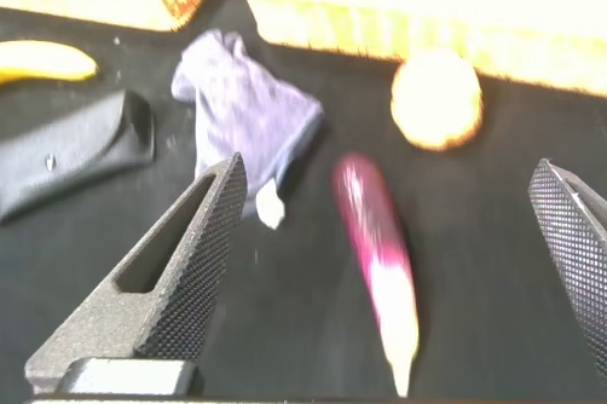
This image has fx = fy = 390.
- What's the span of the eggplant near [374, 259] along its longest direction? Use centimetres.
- 15.9 centimetres end to end.
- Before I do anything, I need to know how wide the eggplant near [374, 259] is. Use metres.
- About 0.033 metres, judging by the image.
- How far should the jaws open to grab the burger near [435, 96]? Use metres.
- My estimate is 0.075 metres.
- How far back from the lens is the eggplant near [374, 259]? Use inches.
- The eggplant near [374, 259] sits about 11.0 inches away.
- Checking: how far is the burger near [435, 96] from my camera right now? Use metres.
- 0.315 metres, roughly.
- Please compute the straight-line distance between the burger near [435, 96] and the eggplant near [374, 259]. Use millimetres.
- Roughly 139 millimetres.
